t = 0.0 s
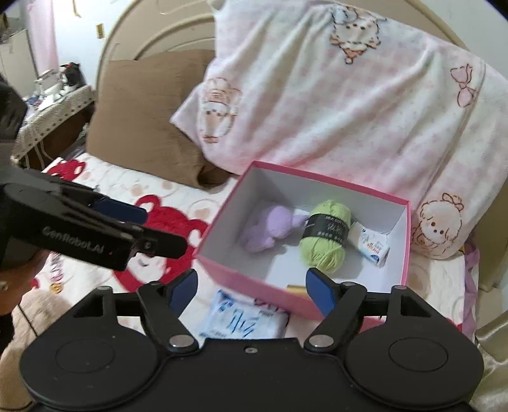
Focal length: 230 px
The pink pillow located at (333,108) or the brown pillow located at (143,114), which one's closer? pink pillow
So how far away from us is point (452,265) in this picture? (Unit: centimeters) 32.8
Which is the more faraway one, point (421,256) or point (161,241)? point (421,256)
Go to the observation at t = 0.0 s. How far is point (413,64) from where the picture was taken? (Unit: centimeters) 22.6
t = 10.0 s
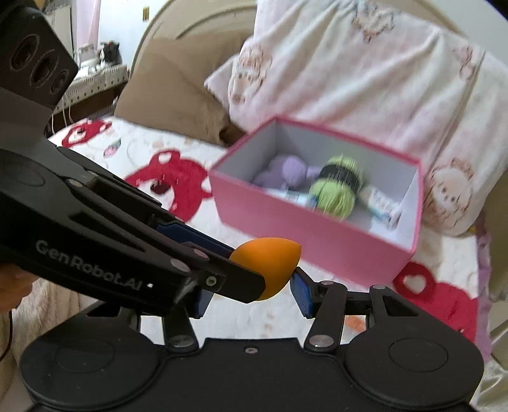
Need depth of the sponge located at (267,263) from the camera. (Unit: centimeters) 12.8
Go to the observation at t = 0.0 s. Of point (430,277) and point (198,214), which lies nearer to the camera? point (430,277)
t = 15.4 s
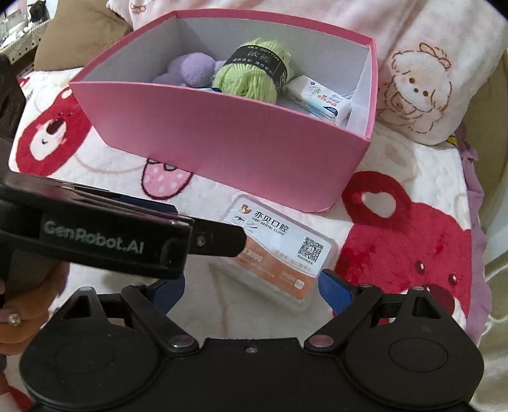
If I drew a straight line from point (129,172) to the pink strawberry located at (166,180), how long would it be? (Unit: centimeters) 5.0
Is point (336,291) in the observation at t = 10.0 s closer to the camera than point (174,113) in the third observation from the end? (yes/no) yes
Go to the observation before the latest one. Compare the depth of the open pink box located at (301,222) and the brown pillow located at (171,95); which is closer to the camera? open pink box
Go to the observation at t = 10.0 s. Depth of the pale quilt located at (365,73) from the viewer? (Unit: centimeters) 32.4
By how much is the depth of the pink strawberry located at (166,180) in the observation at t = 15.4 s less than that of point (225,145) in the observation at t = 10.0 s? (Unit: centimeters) 29.9
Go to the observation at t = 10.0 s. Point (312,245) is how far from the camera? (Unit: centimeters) 29.3
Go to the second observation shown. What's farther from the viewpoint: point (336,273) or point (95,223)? point (336,273)
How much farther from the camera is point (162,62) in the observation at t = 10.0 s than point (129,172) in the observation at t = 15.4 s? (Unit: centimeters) 36.6
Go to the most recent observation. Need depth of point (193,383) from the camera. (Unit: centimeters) 4.2
